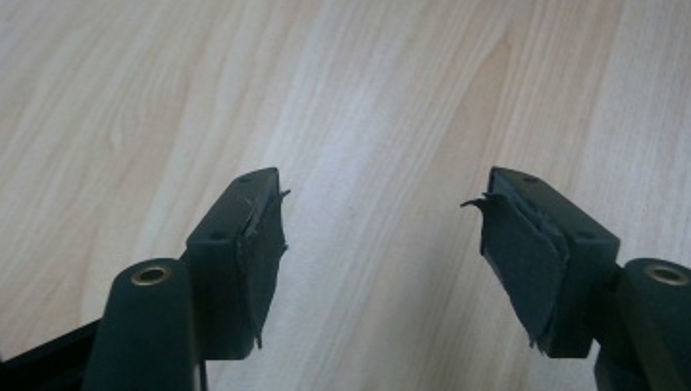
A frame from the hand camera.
Input: Looking at this photo, what's the depth of pixel 39,143?
Output: About 215 millimeters.
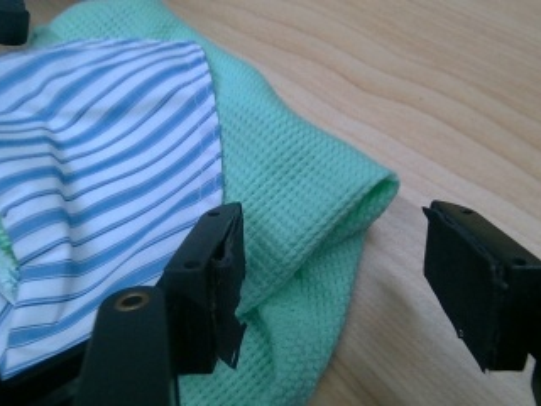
Input: Looking at this photo, what's the depth of pixel 357,114?
Output: About 150 millimeters.
